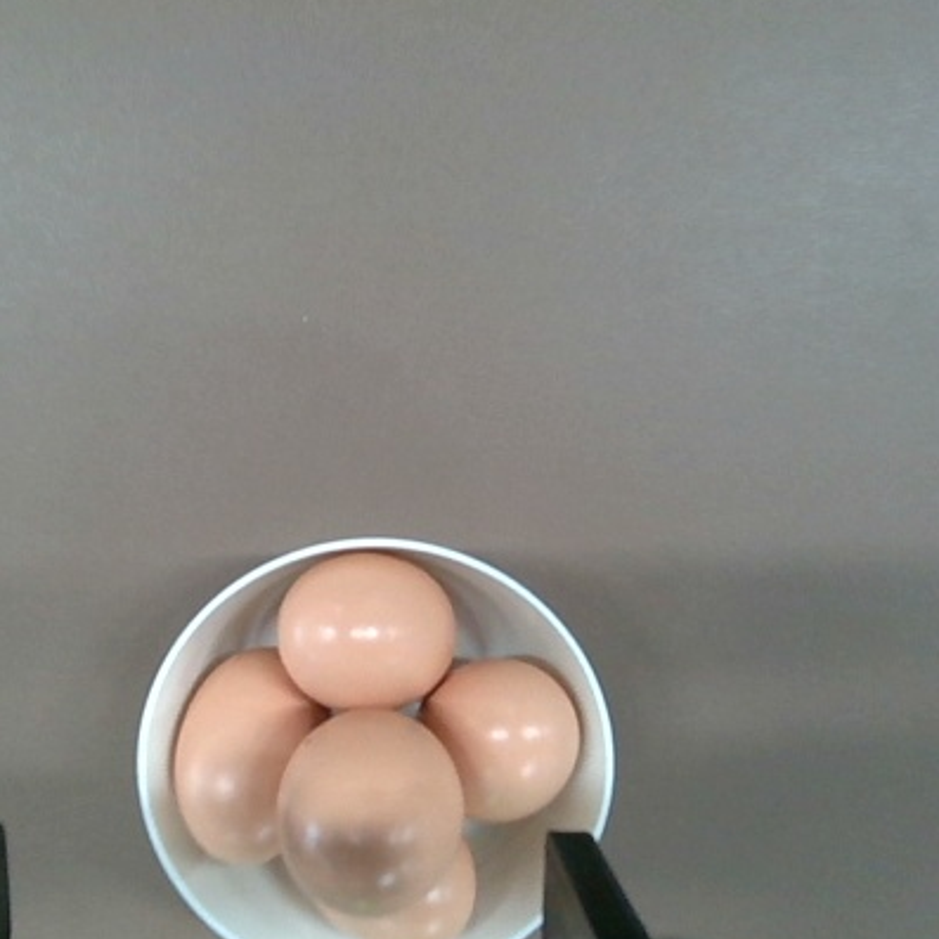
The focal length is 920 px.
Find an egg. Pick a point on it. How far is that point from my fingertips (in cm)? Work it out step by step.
Where the fingertips would meet: at (283, 850), depth ≈ 16.4 cm
Egg: at (504, 715), depth ≈ 22.2 cm
Forward = object depth - fingertip depth = 22.2 - 16.4 = 5.8 cm
Right of the fingertips ≈ 5.0 cm
Down from the fingertips ≈ -1.2 cm
Distance = √(forward² + right² + down²) = √(5.8² + 5.0² + (-1.2)²) = 7.8 cm
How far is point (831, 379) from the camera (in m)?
0.257
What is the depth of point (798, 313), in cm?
25.5
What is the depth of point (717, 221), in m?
0.251
